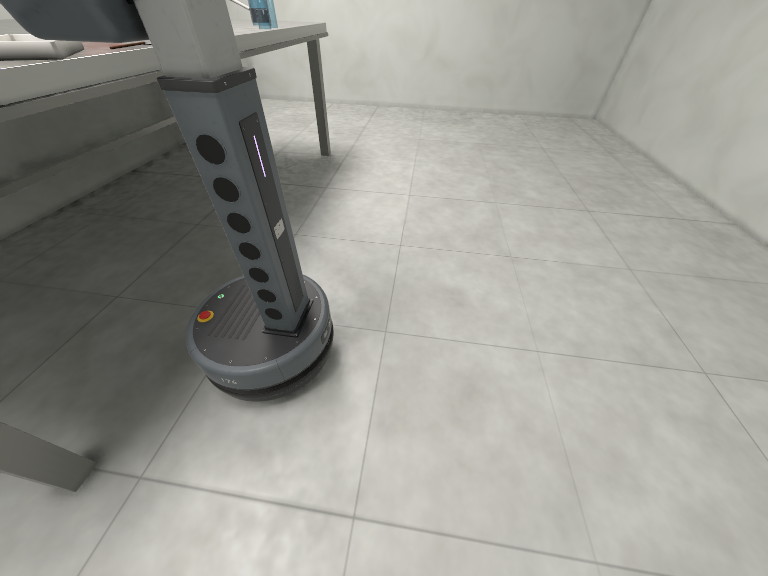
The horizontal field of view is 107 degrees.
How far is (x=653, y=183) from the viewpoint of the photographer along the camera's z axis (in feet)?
7.380

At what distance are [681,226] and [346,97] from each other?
370.7 centimetres

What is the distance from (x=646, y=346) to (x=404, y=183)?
1681mm

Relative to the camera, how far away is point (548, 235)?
5.568 ft

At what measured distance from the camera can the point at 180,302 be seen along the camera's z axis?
4.125 ft

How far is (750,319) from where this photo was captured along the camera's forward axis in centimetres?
126.4

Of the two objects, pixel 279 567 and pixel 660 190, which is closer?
pixel 279 567

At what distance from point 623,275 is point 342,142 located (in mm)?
2453

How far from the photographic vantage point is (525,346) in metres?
1.135

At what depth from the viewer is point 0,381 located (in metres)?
0.983

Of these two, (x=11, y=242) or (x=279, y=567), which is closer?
(x=279, y=567)

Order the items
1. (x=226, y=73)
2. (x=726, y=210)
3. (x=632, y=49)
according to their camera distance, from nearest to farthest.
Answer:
(x=226, y=73), (x=726, y=210), (x=632, y=49)

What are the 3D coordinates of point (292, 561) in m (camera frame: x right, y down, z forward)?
(-0.218, 0.651, 0.684)

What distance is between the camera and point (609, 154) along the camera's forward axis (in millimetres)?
2684

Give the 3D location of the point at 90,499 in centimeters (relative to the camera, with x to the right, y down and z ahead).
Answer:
(-77.5, 55.8, 75.9)

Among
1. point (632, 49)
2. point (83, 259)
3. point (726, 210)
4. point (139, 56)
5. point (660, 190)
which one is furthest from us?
point (632, 49)

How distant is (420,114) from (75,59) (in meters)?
3.501

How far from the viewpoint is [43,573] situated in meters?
0.660

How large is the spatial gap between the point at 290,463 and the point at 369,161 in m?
2.252

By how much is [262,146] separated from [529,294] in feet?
4.066

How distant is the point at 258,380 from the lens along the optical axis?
2.689 feet

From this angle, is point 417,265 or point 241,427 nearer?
point 241,427

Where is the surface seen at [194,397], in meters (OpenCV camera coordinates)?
(-0.632, 0.365, 0.960)
